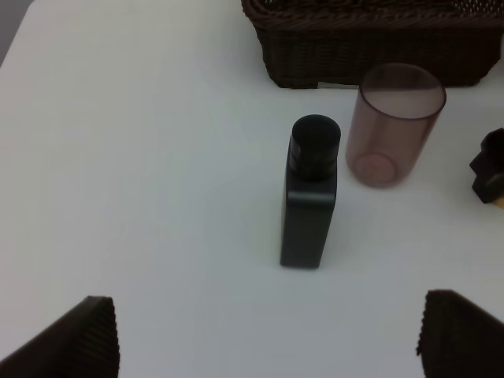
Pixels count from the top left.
If this camera image were flipped horizontally twice, which side of the mauve cup located at (402,100) would the dark pump bottle located at (312,168) be on: right or left?
Left.
Calling sorted(objects, key=lambda o: o.y) on pixel coordinates with y pointing down, which is first, the mauve cup located at (402,100) or the dark pump bottle located at (312,168)?
The mauve cup.
Suppose a robot labels objects in order along a horizontal pass, and the dark pump bottle located at (312,168) gets a later label than the mauve cup located at (402,100). Did it start at the left or right?
Right.
